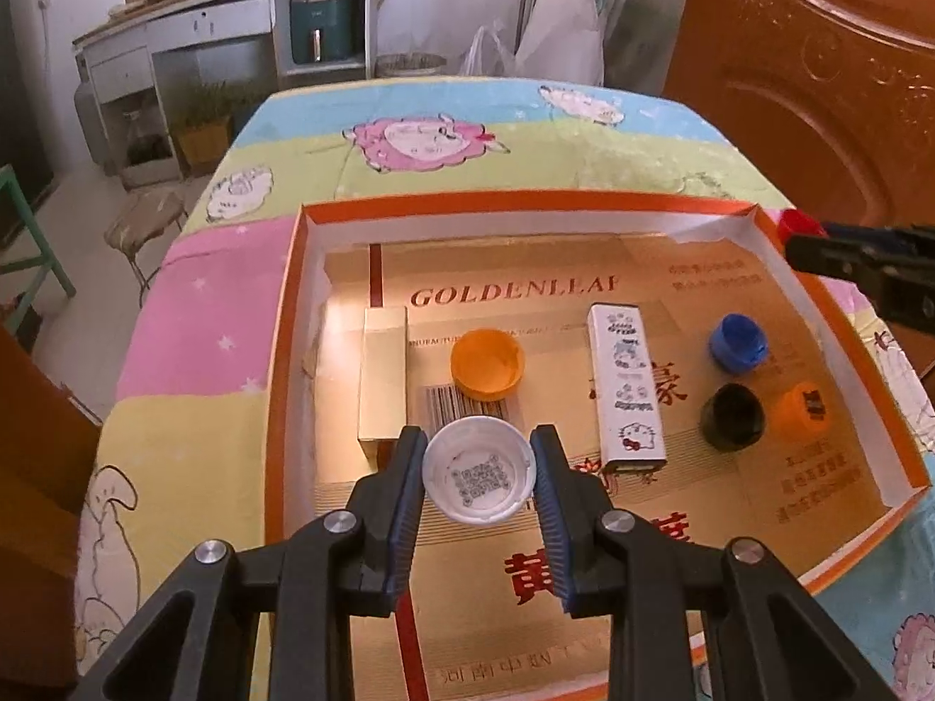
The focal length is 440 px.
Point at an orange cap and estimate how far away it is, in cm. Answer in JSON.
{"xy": [486, 360], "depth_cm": 17.6}
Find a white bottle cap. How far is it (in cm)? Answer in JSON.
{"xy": [478, 466], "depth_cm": 11.2}
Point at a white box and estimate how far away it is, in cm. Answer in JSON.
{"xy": [632, 443], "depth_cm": 15.5}
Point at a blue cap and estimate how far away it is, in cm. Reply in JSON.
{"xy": [738, 346], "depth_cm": 19.4}
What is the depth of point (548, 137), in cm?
35.1
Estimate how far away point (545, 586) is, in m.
0.132
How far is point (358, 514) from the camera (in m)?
0.077
